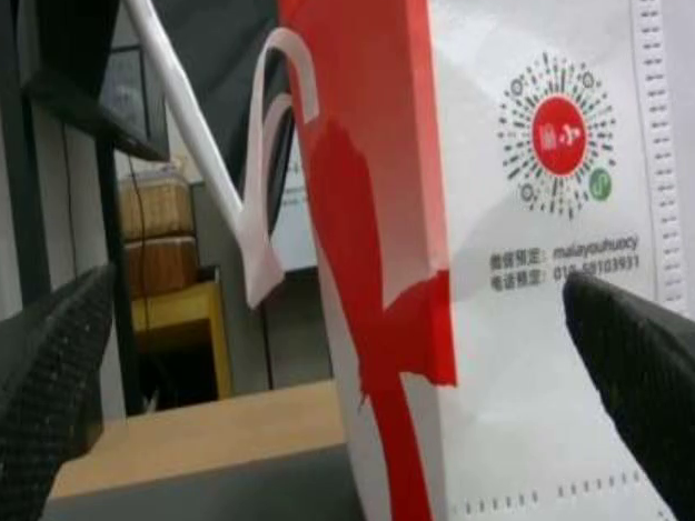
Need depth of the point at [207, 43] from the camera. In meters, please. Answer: 1.053
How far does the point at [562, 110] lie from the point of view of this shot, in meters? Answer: 0.222
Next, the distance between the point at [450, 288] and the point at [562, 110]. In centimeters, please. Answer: 6.8
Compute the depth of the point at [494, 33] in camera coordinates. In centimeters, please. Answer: 21.3
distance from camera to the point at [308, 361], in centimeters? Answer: 277.5
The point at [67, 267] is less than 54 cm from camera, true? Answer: No.
